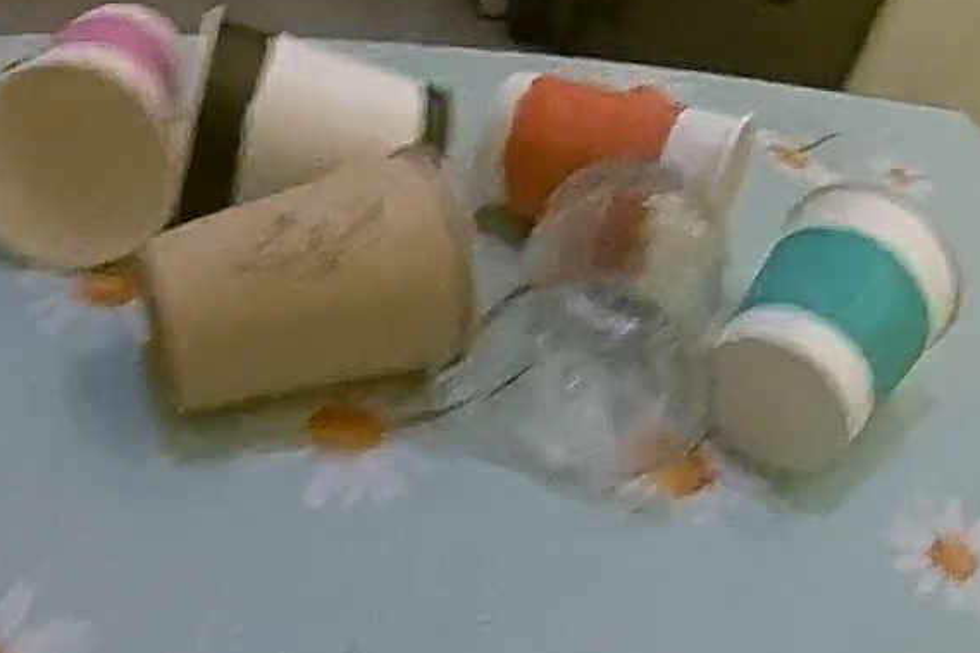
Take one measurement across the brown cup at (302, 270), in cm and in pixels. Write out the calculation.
Real span ~ 5.6 cm
Opposite edges: (288, 190), (323, 385)
Apparent span = sqrt((323 - 288)**2 + (385 - 190)**2) = 198 px
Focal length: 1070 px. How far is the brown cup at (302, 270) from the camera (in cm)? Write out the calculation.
Distance = focal length * real span / apparent span = 1070 * 5.6 / 198 = 30.3 cm
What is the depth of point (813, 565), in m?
0.33
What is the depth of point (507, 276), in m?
0.39
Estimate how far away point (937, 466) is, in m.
0.39
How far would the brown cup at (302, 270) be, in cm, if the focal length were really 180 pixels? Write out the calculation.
Distance = focal length * real span / apparent span = 180 * 5.6 / 198 = 5.1 cm
